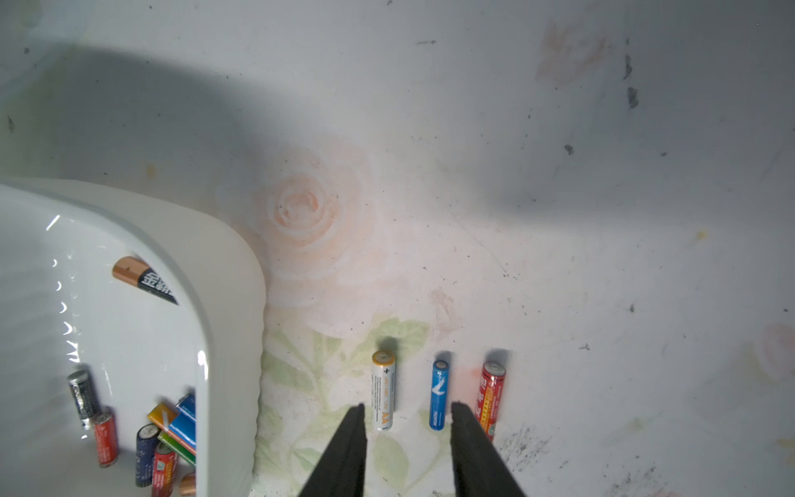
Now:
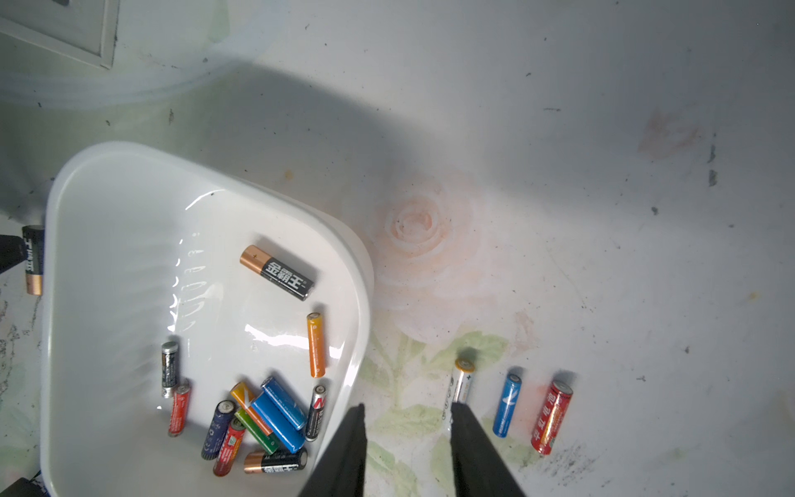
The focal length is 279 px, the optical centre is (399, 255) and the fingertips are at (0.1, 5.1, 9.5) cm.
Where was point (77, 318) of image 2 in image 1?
out of view
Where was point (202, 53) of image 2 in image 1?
[21, 42]
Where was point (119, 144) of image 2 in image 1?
out of view
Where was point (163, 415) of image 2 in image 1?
[90, 446]
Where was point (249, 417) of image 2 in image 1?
[172, 439]
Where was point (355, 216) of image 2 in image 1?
[233, 208]
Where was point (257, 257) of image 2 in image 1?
[130, 270]
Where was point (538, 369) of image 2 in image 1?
[468, 351]
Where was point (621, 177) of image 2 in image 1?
[523, 115]
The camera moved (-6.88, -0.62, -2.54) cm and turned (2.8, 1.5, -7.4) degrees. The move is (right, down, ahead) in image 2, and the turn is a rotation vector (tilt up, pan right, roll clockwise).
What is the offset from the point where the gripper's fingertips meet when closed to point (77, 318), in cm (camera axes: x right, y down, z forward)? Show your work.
In image 1: out of view, so can't triangulate
Depth by eye: about 15.8 cm
Right of the camera: about -18.3 cm
Down from the camera: about 3.3 cm
From the fingertips = (right, down, depth) - fingertips = (-18.3, 3.3, 15.8) - (0.1, 5.1, 9.5) = (-18.4, -1.8, 6.3) cm
Is that point where the fingertips would close? no
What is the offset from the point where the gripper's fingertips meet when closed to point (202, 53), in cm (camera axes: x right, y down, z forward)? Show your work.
In image 1: (21, 42)
Lens distortion: small
Corrected for the turn = (21, 42) rotated by (-2.8, -1.5, 7.4) degrees = (45, 10)
Disparity in x = 45 - 202 = -157 px
Pixels from centre = 45 - 399 = -354 px
Depth = (focal length * move right - pixels from centre * move ahead) / disparity = (279 * (-6.88) - (-354) * (-2.54)) / (-157) = (-1919.52 - 899.16) / (-157) = -2818.68 / (-157) = 18.0 cm
Right of the camera: about -12.7 cm
Down from the camera: about -12.2 cm
From the fingertips = (right, down, depth) - fingertips = (-12.7, -12.2, 18.0) - (0.1, 5.1, 9.5) = (-12.8, -17.3, 8.5) cm
Is that point where the fingertips would close? no
